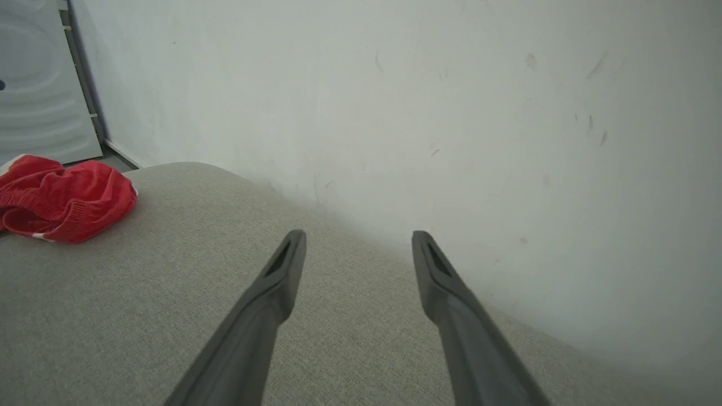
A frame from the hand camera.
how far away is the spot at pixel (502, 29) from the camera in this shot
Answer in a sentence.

The distance between the lens and the spot at pixel (502, 29) is 299 millimeters.

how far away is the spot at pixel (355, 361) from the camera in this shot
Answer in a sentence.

The distance between the lens and the spot at pixel (355, 361) is 225 millimeters.

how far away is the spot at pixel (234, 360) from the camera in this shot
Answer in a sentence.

The distance between the lens and the spot at pixel (234, 360) is 61 millimeters.

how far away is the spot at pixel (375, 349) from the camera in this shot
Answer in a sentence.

The distance between the lens and the spot at pixel (375, 349) is 239 millimeters.

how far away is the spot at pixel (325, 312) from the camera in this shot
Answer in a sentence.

The distance between the lens and the spot at pixel (325, 312) is 266 millimeters.

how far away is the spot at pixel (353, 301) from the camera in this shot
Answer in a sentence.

The distance between the lens and the spot at pixel (353, 301) is 285 millimeters.

